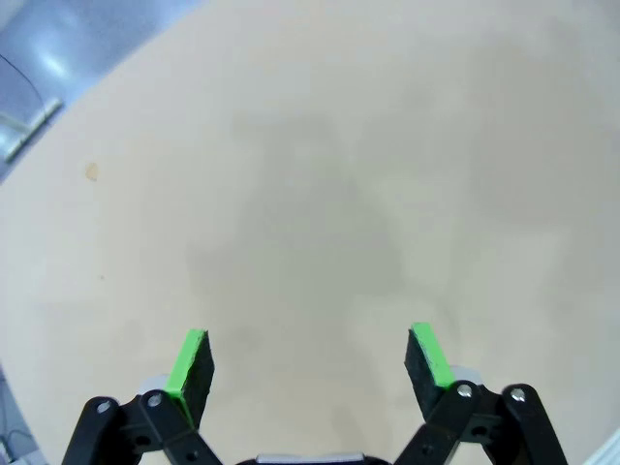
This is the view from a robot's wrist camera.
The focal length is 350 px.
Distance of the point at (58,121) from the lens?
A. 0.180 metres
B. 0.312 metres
B
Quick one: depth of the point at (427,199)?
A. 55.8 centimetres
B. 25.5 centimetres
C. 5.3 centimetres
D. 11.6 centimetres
B
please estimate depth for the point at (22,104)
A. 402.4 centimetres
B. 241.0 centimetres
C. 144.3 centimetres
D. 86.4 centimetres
C
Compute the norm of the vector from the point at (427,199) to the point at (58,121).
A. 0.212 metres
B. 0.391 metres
B
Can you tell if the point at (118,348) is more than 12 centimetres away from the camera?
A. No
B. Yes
B
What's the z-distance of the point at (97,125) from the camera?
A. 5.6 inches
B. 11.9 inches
B
